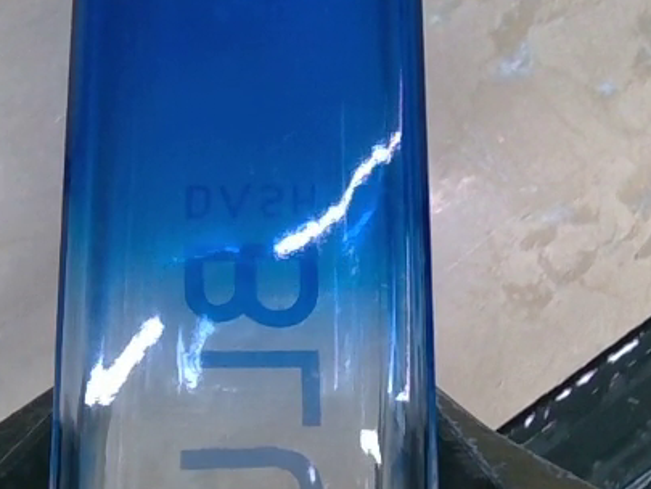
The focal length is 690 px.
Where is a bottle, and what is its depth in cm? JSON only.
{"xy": [241, 166], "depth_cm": 10.8}
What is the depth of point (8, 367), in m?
0.263
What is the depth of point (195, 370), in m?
0.103
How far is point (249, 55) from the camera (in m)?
0.111
